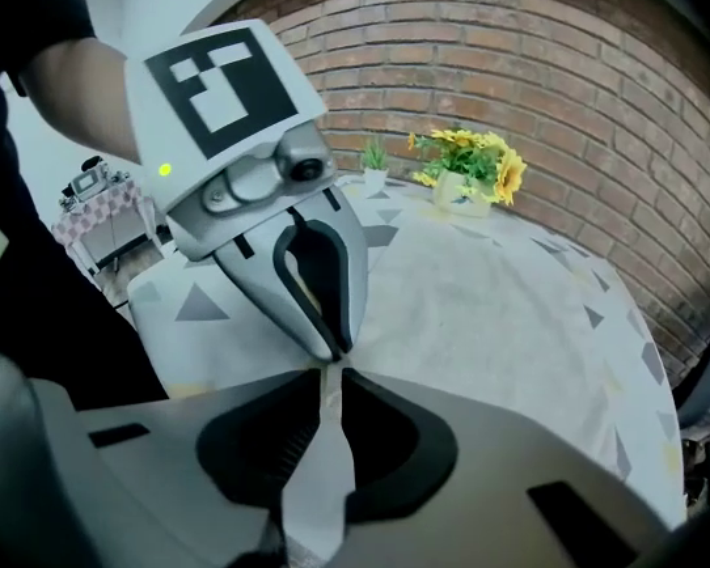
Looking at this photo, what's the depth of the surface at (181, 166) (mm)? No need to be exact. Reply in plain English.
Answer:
Looking through the camera, the surface at (181, 166) is about 65 millimeters away.
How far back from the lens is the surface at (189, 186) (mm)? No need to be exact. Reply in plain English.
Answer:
The estimated depth of the surface at (189, 186) from the camera is 70 millimeters.
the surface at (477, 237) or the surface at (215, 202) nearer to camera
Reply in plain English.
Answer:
When the surface at (477, 237) and the surface at (215, 202) are compared by distance to the camera, the closer is the surface at (215, 202).
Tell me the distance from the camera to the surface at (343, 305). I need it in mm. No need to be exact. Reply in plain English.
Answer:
The range from the camera to the surface at (343, 305) is 139 millimeters.
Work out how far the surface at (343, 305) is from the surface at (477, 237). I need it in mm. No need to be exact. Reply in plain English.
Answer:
Measured point to point, the surface at (343, 305) and the surface at (477, 237) are 292 millimeters apart.
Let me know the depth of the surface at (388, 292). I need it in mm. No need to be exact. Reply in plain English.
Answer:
The camera sees the surface at (388, 292) at a depth of 200 millimeters.
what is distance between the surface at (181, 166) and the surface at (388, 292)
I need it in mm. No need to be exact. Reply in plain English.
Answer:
The vector from the surface at (181, 166) to the surface at (388, 292) has a length of 189 millimeters.
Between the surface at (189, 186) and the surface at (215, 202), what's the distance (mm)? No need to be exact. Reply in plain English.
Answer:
The distance separating the surface at (189, 186) and the surface at (215, 202) is roughly 20 millimeters.
